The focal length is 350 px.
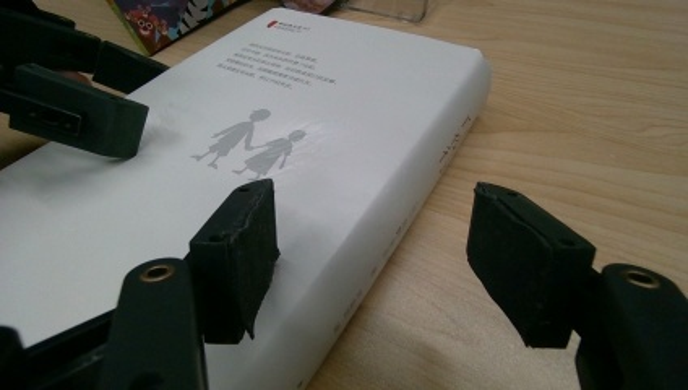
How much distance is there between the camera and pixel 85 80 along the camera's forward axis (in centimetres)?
19.6

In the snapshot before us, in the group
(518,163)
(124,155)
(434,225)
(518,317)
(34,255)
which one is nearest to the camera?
(518,317)

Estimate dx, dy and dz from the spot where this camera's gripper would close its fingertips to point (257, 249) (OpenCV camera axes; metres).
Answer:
(-0.028, 0.006, -0.032)

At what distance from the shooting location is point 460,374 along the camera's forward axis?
12.0 centimetres

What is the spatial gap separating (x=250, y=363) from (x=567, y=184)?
0.540 feet

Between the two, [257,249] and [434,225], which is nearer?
[257,249]

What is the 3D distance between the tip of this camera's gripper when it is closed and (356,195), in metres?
0.008

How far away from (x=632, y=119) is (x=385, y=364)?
0.643 feet

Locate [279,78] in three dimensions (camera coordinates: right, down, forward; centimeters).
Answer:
(-3.2, -5.9, 18.0)

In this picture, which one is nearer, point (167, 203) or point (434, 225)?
point (167, 203)

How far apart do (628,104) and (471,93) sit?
11.1 cm

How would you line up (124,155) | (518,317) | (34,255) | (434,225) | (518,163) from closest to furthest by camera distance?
(518,317)
(34,255)
(124,155)
(434,225)
(518,163)

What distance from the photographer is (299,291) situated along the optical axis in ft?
0.30

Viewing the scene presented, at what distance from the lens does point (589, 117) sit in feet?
0.66

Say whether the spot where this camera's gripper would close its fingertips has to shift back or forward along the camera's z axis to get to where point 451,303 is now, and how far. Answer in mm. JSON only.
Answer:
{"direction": "forward", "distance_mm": 25}

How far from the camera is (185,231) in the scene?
109 mm

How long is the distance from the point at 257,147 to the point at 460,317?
0.339ft

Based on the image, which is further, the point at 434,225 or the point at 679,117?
the point at 679,117

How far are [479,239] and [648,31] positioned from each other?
29.1 cm

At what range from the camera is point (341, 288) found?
10.0 centimetres

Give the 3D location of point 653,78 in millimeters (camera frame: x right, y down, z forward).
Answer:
(197, -74, 223)

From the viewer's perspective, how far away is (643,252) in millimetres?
144

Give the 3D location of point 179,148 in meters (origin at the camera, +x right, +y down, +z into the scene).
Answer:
(-0.069, -0.019, 0.148)

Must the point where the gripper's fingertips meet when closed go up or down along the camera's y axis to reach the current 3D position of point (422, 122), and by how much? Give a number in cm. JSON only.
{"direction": "up", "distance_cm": 3.7}

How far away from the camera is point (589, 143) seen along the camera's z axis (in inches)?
7.41

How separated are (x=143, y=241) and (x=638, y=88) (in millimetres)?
280

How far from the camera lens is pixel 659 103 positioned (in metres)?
0.21
